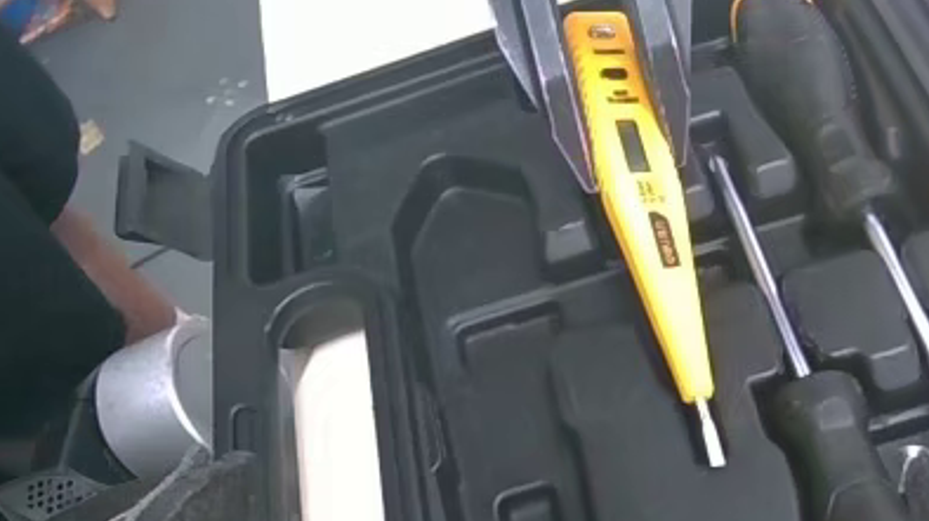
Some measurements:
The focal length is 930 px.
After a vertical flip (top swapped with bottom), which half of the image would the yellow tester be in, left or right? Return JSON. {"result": "right"}
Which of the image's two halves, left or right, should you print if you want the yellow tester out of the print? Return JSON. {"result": "left"}
